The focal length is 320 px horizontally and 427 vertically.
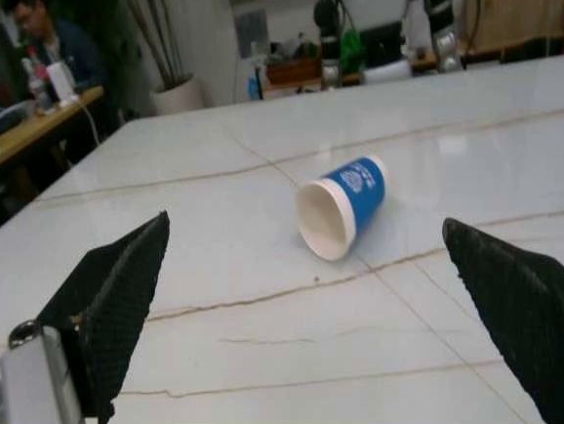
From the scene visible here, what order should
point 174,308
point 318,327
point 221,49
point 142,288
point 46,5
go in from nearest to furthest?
point 142,288, point 318,327, point 174,308, point 46,5, point 221,49

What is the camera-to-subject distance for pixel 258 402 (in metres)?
0.297

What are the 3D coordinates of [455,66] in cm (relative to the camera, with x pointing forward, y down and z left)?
(83.5, -28.3, -45.0)

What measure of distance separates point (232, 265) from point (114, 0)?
2.505 metres

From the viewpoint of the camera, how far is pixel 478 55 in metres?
1.736

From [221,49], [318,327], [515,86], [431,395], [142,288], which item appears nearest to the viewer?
[142,288]

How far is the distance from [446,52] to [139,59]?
2.601 m

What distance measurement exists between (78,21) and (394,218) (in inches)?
102.48

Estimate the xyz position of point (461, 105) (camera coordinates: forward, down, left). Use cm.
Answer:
(60.1, -15.0, -33.5)

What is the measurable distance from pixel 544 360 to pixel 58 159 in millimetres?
2475

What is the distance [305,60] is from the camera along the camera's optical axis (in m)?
2.029

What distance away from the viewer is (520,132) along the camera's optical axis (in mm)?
498

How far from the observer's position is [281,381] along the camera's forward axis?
30.6cm

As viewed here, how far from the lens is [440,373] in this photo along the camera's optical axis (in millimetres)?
279

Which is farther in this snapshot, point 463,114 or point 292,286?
point 463,114

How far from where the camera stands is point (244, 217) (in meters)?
0.511

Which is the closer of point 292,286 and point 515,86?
point 292,286

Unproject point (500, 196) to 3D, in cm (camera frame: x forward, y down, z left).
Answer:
(41.1, -1.5, -27.9)

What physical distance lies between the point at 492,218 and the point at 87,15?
272.0cm

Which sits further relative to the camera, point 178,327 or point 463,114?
point 463,114

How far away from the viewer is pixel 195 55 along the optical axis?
2.568 meters

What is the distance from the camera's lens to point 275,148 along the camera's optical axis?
656 millimetres

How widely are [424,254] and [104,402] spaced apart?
0.367 metres
